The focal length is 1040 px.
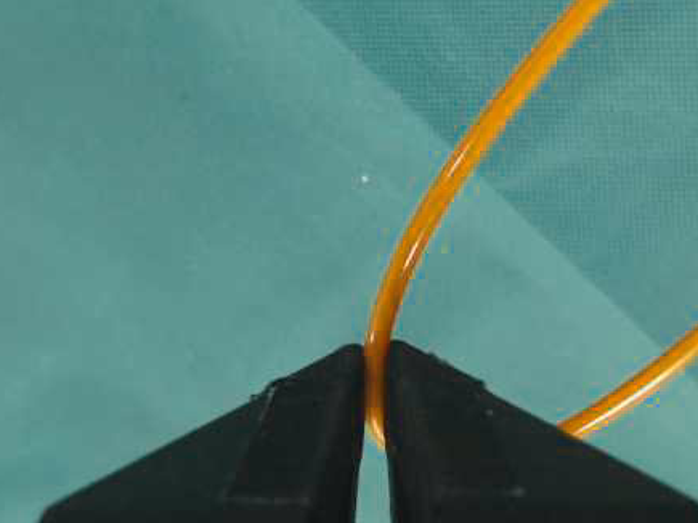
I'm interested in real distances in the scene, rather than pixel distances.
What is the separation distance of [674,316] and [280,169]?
114 mm

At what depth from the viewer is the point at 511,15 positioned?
0.256 m

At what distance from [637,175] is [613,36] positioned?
0.116 ft

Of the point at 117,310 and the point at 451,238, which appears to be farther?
the point at 117,310

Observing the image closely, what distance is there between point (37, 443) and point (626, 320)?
0.645 feet

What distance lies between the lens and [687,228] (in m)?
0.262

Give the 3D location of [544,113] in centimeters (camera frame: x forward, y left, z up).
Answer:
(25.8, -4.8, 3.7)

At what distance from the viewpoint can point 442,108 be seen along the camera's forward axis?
27.3cm

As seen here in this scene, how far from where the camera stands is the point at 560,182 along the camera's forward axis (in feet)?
0.874

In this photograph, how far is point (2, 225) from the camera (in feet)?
1.053

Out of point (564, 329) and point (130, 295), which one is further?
point (130, 295)

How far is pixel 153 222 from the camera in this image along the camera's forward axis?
12.12 inches

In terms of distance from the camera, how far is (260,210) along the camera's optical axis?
298 millimetres

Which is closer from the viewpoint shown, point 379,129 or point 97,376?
point 379,129

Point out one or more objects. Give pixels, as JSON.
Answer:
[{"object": "band", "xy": [417, 233]}]

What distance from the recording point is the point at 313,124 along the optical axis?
286 millimetres

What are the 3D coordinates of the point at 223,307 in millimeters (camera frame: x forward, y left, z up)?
(310, 37, -14)

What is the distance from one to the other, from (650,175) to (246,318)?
123 mm
